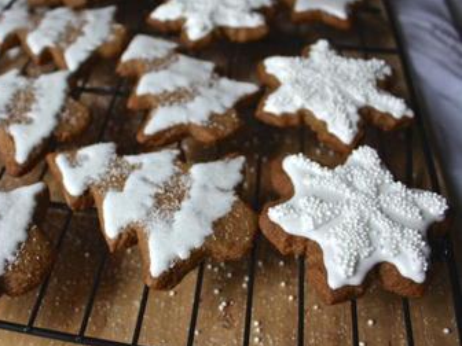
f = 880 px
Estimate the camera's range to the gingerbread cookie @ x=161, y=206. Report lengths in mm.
335 mm
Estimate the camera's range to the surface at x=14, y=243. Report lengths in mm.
327 mm
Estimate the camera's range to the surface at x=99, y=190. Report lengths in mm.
344 mm
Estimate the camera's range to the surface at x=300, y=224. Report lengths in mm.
324 mm
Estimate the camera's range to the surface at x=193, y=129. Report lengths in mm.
374 mm
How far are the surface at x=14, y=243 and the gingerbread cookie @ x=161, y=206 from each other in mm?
57 mm
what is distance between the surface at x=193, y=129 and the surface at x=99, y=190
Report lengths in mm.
55 mm
